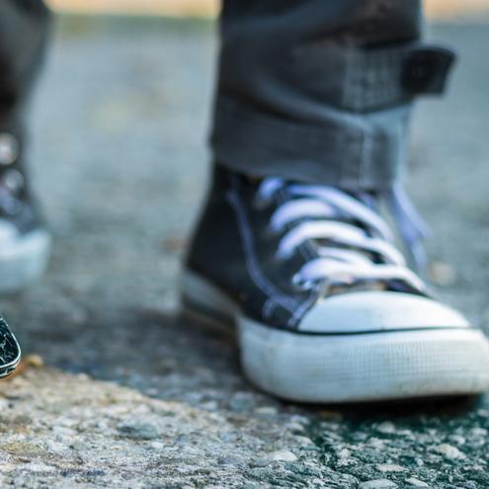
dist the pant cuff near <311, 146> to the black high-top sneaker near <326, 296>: 96 millimeters
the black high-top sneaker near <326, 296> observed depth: 721 millimeters
